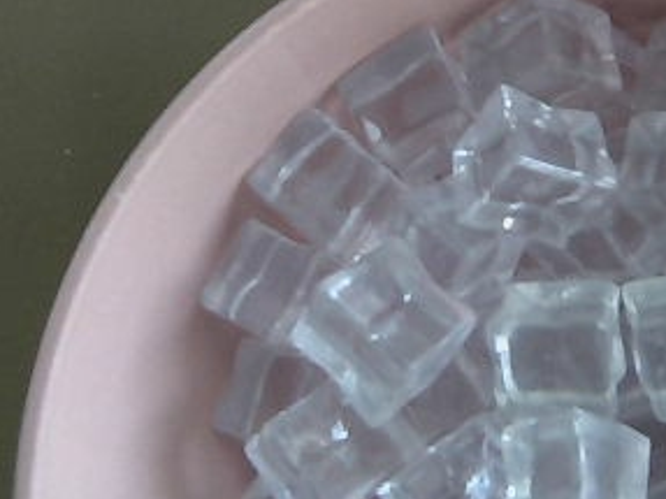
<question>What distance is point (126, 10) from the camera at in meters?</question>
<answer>0.280</answer>
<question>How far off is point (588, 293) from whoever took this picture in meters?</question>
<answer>0.200</answer>
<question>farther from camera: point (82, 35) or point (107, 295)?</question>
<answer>point (82, 35)</answer>
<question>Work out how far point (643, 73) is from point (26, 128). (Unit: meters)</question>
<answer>0.160</answer>
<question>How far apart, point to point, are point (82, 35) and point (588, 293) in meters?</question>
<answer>0.152</answer>
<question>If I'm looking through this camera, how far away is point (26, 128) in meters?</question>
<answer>0.284</answer>
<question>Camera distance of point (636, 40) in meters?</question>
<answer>0.203</answer>
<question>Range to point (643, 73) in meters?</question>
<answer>0.203</answer>
